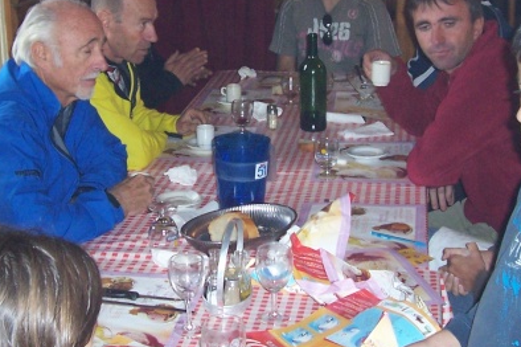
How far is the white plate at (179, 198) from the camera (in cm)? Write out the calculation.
Endpoints: (156, 199), (201, 199)
Real span ≈ 12.8 cm
Span in pixels = 201 - 156 = 45 px
Focal length ≈ 930 px
Distance from the camera = focal length · real span / span in pixels = 930 · 12.8 / 45 = 264.5 cm
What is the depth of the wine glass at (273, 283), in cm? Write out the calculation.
Endpoints: (272, 241), (278, 323)
Real span ≈ 17.9 cm
Span in pixels = √((278 - 272)² + (323 - 241)²) = 82 px
Distance from the camera = focal length · real span / span in pixels = 930 · 17.9 / 82 = 203.0 cm
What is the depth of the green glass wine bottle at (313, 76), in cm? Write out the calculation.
Endpoints: (311, 32), (314, 133)
Real span ≈ 36.8 cm
Span in pixels = √((314 - 311)² + (133 - 32)²) = 101 px
Distance from the camera = focal length · real span / span in pixels = 930 · 36.8 / 101 = 338.9 cm
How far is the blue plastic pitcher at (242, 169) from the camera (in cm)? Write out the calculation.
Endpoints: (242, 130), (242, 205)
Real span ≈ 19.7 cm
Span in pixels = 205 - 130 = 75 px
Distance from the camera = focal length · real span / span in pixels = 930 · 19.7 / 75 = 244.3 cm
